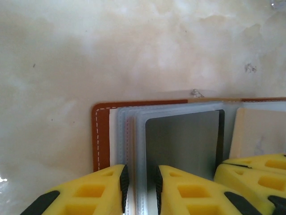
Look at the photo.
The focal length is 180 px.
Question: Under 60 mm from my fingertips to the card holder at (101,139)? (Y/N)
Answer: Y.

